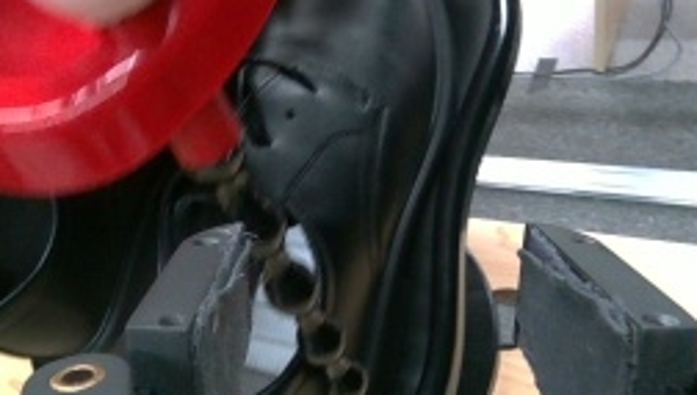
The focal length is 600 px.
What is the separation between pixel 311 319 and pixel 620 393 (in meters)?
0.143

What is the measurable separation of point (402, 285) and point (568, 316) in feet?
0.607

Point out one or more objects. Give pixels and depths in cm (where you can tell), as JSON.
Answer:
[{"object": "black bead chain", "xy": [305, 307]}, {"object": "black shoe", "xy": [360, 87], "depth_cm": 25.3}, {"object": "red tray", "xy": [31, 87]}]

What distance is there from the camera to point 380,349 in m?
0.253

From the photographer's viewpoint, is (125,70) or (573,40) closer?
(125,70)

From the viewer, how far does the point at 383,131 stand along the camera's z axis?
9.99 inches

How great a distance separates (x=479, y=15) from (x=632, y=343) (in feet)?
0.852

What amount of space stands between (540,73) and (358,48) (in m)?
1.582

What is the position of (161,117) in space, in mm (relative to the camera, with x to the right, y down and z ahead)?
(-40, -17, 130)

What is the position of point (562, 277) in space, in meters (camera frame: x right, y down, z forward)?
(0.031, 0.012, 0.087)

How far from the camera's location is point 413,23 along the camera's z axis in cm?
26.8

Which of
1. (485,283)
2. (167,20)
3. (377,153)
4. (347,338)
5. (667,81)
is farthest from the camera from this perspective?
(667,81)

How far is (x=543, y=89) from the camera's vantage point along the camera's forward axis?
1.667 meters

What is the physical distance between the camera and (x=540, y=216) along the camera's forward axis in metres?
1.381

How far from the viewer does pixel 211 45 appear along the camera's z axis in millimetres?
126

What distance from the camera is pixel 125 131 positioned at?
0.129 m

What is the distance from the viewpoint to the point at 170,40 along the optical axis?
0.397 ft

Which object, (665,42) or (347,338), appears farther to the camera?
(665,42)
